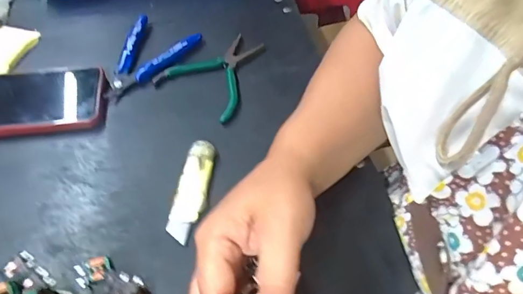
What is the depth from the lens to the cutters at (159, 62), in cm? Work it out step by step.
Opposite edges: (145, 15), (111, 99)
Actual size across the view ≈ 9.7 cm
Apparent size = √((145 - 111)² + (99 - 15)²) = 91 px
Focal length ≈ 420 px
Distance from the camera = focal length · actual size / apparent size = 420 · 9.7 / 91 = 44.8 cm
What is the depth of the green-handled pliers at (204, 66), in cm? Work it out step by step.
Opposite edges: (263, 44), (219, 121)
Actual size across the view ≈ 9.4 cm
Apparent size = √((263 - 219)² + (121 - 44)²) = 89 px
Distance from the camera = focal length · actual size / apparent size = 420 · 9.4 / 89 = 44.4 cm
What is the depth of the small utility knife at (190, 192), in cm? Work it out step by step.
Opposite edges: (208, 141), (179, 243)
Actual size across the view ≈ 8.9 cm
Apparent size = √((208 - 179)² + (243 - 141)²) = 106 px
Distance from the camera = focal length · actual size / apparent size = 420 · 8.9 / 106 = 35.3 cm
